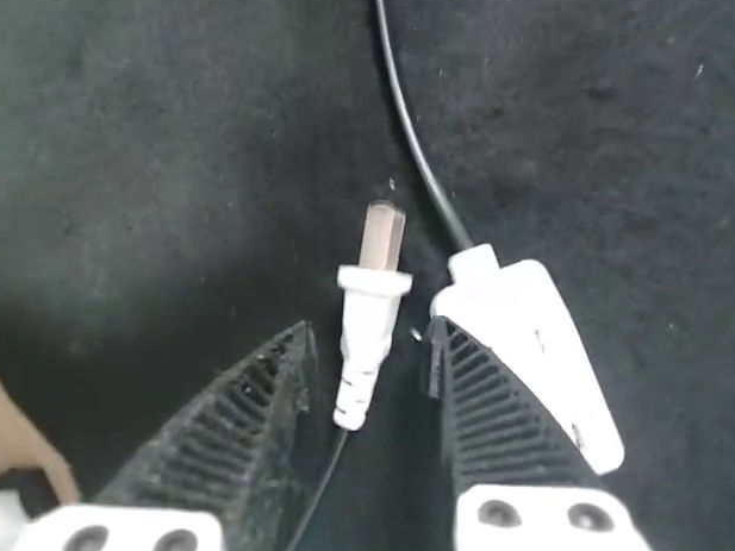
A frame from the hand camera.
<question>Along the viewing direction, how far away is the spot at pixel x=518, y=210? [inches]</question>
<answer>It's roughly 5.7 in from the lens.</answer>
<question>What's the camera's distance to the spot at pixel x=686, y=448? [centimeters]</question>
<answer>Depth: 14.0 cm.</answer>
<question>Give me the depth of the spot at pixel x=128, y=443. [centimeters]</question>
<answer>It's 13.9 cm away.</answer>
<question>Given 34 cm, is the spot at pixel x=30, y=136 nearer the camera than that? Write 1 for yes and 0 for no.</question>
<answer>1</answer>
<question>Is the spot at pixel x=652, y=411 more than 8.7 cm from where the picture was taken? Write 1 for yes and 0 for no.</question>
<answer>1</answer>
